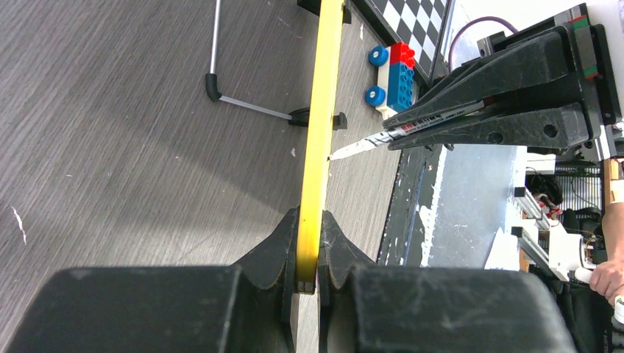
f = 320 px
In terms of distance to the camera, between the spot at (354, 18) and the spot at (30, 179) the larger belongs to the spot at (354, 18).
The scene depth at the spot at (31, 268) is 21 cm.
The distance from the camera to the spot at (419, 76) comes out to 54 cm.
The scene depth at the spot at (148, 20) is 27 cm.
